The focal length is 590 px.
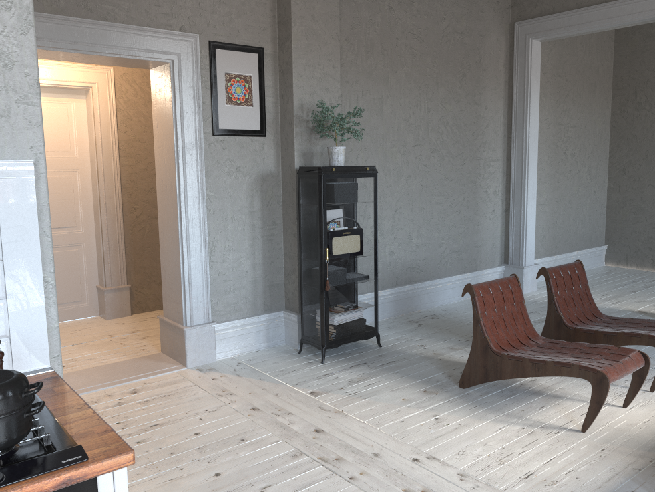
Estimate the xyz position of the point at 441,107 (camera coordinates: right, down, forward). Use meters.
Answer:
(1.14, -1.39, 5.87)

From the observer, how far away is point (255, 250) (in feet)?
15.5

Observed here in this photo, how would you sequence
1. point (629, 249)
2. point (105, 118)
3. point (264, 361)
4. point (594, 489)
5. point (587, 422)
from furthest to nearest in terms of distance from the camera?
point (629, 249), point (105, 118), point (264, 361), point (587, 422), point (594, 489)

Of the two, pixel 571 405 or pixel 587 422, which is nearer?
pixel 587 422

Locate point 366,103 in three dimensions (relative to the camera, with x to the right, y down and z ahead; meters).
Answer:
(0.35, -1.27, 5.26)

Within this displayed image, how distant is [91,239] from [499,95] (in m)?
4.51

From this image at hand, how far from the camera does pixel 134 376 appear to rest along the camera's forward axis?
167 inches

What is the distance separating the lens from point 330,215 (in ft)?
14.3

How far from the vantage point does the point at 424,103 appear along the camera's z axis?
18.7ft

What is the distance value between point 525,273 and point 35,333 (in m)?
5.58

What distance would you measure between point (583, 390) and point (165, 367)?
2.93 meters

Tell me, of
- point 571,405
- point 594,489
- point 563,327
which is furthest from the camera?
point 563,327

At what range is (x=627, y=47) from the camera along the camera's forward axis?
7.67m

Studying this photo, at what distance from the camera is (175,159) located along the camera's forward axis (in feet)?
13.9

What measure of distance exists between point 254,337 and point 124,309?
6.00 feet

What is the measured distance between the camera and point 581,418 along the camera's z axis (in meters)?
3.39

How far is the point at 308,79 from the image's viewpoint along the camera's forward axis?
182 inches

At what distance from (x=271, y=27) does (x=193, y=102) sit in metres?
0.91

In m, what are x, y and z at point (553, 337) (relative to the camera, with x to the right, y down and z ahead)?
(1.66, 0.67, 4.27)

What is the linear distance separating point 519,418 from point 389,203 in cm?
262

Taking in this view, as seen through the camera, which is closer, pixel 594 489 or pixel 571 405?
pixel 594 489

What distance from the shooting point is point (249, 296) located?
4732 millimetres

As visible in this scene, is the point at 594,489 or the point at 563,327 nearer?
the point at 594,489
